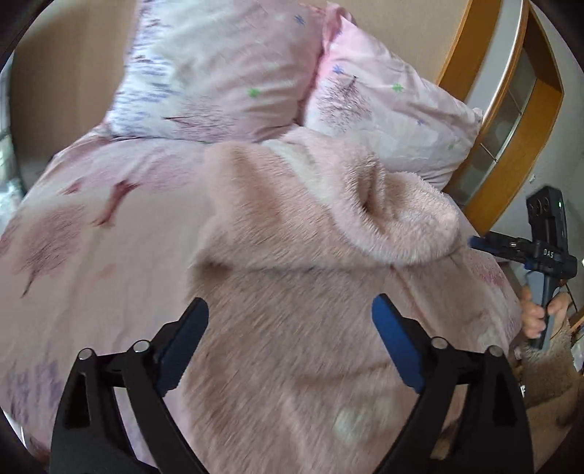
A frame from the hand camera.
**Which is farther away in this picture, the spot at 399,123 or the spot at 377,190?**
the spot at 399,123

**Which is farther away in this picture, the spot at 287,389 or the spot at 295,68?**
the spot at 295,68

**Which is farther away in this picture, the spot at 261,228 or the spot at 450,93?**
the spot at 450,93

